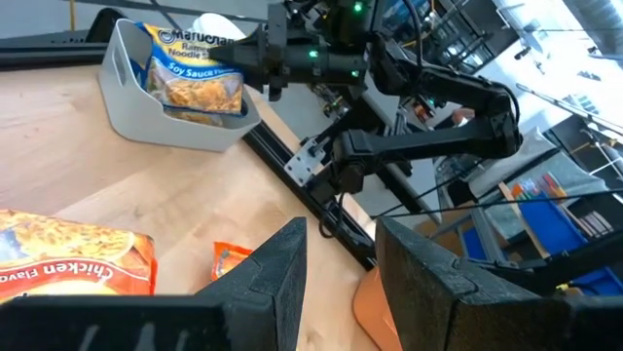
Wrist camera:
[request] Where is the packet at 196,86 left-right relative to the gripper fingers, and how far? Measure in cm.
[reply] 16.3 left
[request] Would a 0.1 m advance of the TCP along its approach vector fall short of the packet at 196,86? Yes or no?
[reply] yes
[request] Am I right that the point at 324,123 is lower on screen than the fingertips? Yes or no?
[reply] no
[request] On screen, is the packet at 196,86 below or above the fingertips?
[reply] above
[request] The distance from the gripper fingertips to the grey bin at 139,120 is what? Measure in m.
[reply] 0.352
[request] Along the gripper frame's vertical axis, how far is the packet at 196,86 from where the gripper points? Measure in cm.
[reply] 2.9 up
